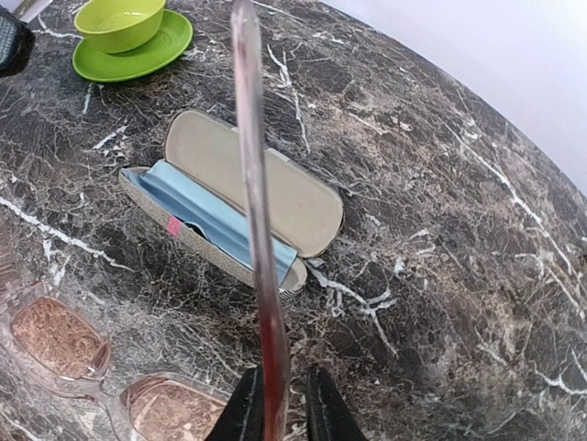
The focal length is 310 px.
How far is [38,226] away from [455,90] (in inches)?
20.67

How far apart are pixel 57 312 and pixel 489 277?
1.293 feet

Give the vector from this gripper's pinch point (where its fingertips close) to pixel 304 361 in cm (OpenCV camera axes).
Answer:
(1.4, 5.2, 12.4)

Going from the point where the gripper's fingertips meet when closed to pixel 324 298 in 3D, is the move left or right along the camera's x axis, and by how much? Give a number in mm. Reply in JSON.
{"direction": "right", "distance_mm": 30}

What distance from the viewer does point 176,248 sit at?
23.6cm

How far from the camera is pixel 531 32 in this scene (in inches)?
11.14

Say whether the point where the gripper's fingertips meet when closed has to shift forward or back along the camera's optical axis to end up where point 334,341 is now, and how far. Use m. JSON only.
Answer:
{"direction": "forward", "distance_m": 0.133}

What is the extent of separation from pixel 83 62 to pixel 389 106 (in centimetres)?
36.5

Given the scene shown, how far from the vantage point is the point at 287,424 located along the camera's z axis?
0.20 m

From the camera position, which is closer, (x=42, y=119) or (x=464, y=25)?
(x=42, y=119)

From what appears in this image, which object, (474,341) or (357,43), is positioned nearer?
(474,341)

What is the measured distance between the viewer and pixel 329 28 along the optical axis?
0.39 m

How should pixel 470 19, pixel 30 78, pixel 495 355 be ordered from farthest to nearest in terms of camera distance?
pixel 470 19, pixel 30 78, pixel 495 355

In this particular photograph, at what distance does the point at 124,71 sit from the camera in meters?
0.29

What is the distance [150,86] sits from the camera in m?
0.30

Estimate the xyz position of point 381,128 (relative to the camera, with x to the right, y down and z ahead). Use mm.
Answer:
(104, -100, 319)

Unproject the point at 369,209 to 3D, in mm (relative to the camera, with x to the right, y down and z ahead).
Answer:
(76, -11, 277)

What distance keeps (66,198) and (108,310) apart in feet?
0.36

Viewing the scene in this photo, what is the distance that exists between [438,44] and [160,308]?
50.2 cm

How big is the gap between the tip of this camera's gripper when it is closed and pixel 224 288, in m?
0.14

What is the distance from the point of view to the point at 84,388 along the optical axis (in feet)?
0.59

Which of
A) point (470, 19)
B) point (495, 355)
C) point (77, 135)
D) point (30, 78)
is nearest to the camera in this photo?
point (495, 355)

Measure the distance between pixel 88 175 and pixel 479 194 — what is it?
15.89 inches

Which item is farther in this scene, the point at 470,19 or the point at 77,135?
the point at 470,19

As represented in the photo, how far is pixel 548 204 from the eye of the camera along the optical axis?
1.077 ft

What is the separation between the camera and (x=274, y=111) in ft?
1.00

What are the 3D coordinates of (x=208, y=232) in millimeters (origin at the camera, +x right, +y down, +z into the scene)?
(-56, 9, 227)
